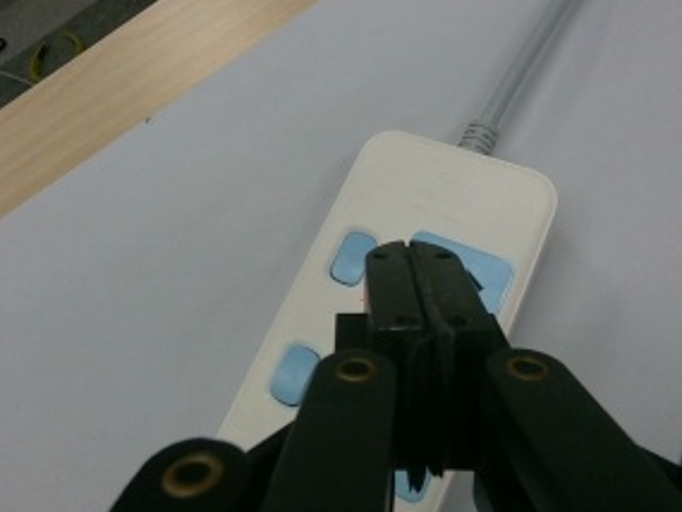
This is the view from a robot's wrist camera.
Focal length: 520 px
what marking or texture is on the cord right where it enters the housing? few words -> ridged rings
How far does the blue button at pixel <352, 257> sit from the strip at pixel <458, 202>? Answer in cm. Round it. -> Approx. 4 cm
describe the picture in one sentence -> A black robot gripper hovers over a white power strip with blue parts and a grey cord, lying on a pale surface with a light wood edge at the upper left.
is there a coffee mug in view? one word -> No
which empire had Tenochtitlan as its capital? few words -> the Aztec Empire
